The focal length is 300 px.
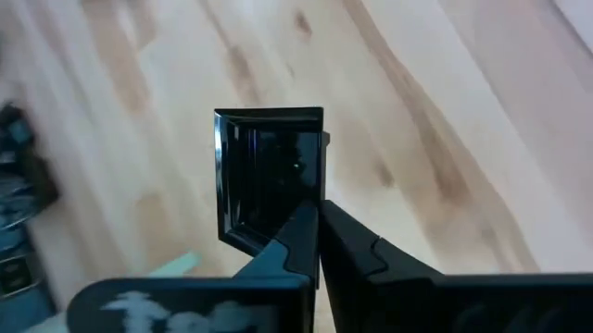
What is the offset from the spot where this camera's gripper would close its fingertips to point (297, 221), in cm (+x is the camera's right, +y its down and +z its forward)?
(-1.0, -0.2, -2.1)

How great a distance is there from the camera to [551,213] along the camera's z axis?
20.1cm

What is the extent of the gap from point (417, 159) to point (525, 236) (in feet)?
0.291

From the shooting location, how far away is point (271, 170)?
5.54 inches

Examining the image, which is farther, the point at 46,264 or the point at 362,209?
the point at 46,264

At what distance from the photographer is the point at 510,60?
8.06 inches

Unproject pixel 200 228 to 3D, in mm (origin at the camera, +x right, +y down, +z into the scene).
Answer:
(-96, 64, 305)

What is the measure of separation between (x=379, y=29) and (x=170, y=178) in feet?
0.797

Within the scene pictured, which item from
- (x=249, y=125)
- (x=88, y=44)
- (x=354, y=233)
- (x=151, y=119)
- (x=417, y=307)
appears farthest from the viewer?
(x=88, y=44)

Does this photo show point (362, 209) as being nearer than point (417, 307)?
No

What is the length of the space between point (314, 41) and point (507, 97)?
0.491ft

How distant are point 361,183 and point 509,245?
0.111m

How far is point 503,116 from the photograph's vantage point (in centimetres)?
20.8

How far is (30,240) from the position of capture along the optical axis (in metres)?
0.402

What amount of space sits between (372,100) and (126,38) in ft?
0.902

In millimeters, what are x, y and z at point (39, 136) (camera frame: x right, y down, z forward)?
(-333, -37, 388)

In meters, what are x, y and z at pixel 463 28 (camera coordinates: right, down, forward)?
(0.120, -0.097, 0.214)

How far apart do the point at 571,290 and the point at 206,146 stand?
0.290 meters

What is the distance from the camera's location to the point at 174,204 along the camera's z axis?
0.315 m

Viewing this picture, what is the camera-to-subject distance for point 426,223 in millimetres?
230

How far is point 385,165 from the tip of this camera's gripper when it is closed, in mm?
143

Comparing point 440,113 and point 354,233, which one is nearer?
point 354,233

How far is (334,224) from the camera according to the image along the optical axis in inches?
3.40

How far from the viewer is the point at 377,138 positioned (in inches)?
9.42

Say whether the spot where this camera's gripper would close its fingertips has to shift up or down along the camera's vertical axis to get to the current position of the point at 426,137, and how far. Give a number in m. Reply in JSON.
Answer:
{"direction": "up", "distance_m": 0.039}

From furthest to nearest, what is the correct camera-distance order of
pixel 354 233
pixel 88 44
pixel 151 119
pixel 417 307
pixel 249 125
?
pixel 88 44 > pixel 151 119 > pixel 249 125 > pixel 354 233 > pixel 417 307

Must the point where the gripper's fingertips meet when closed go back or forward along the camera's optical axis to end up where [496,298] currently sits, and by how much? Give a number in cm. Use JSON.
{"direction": "back", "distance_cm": 7.4}
